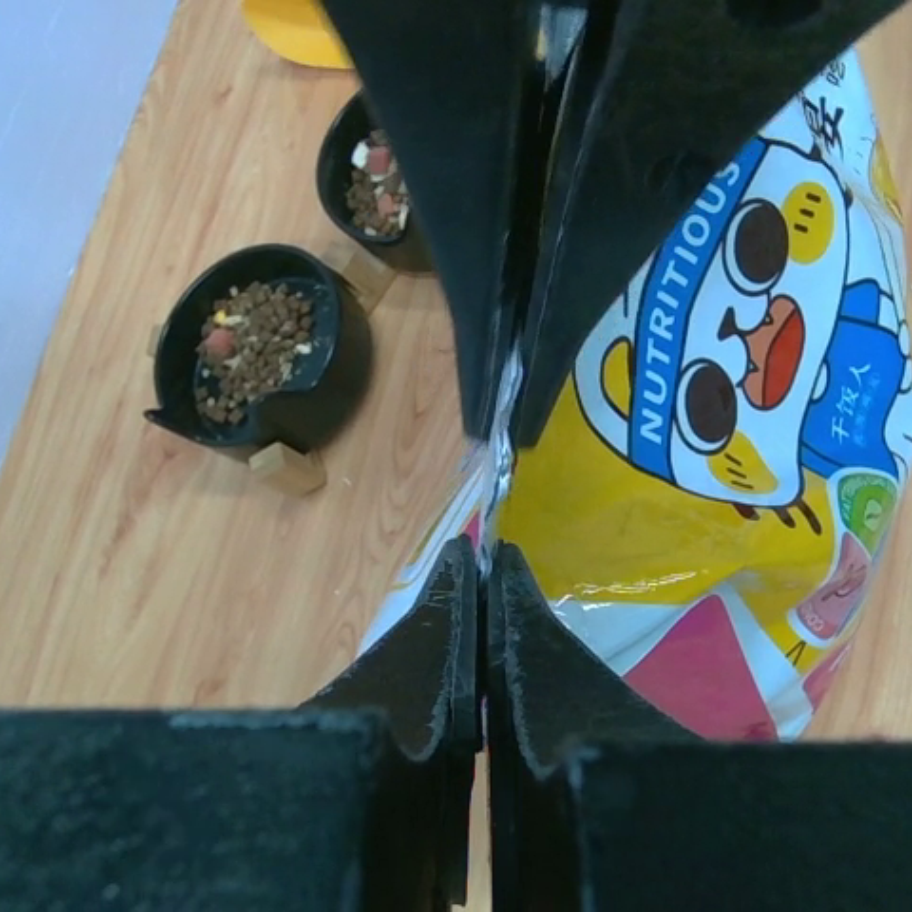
Q1. how far till the fingertips are even with the black bowl located at [301, 417]
Give it in cm. No need to be exact. Return JSON.
A1. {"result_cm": 23}

Q2. Quick one: lateral offset from the jaws to the black bowl located at [301, 417], in cm? No need to be exact. Return JSON. Use signs: + is left.
A2. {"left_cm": 10}

